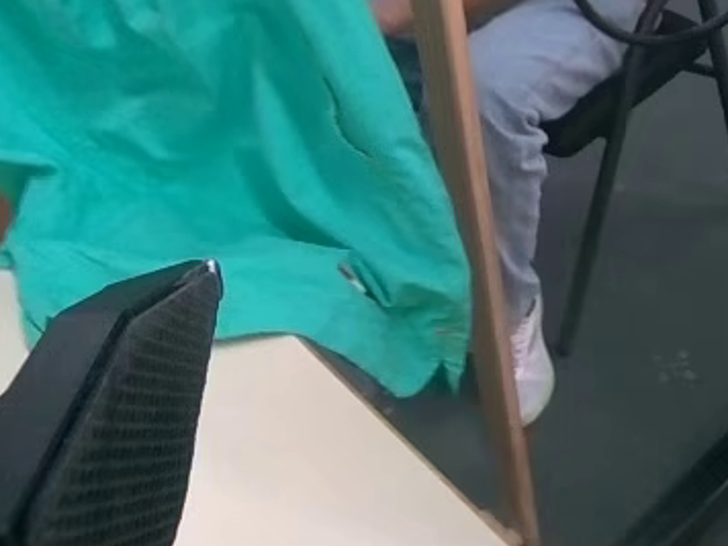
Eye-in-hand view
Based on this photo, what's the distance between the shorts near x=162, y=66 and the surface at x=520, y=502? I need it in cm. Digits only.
83.4

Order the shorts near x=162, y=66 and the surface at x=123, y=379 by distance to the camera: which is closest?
surface at x=123, y=379

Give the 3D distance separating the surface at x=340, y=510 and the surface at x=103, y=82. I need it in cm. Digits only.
29.7

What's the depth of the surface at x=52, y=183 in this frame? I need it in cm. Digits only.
48.8

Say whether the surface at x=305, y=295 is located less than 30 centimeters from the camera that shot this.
No

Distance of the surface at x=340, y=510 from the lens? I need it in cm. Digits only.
30.1

